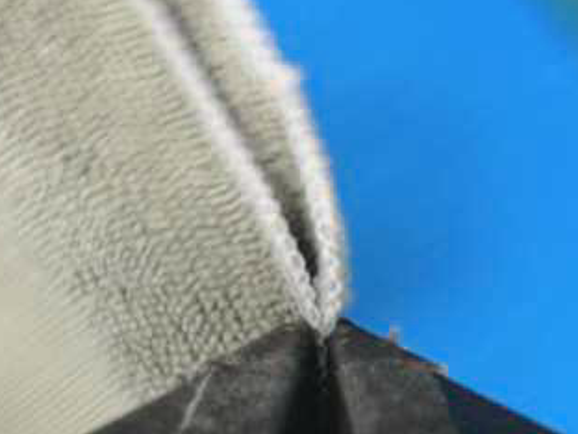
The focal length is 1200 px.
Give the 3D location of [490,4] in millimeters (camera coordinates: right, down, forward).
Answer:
(54, -57, 326)

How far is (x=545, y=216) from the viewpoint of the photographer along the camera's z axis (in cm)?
31.0

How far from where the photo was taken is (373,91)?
31.4 centimetres

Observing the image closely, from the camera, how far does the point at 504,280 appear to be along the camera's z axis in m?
0.303

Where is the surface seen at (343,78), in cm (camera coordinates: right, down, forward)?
(1.4, -3.6, 31.4)

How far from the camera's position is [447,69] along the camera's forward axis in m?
0.319

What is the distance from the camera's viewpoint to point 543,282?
304 millimetres

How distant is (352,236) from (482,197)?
36 millimetres

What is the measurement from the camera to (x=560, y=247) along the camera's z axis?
307mm

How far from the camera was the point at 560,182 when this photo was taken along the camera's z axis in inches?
12.31

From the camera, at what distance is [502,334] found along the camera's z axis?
0.980ft

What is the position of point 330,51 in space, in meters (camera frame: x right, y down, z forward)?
(0.011, -0.043, 0.317)

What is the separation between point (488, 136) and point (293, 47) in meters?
0.056

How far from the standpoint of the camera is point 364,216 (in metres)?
0.304
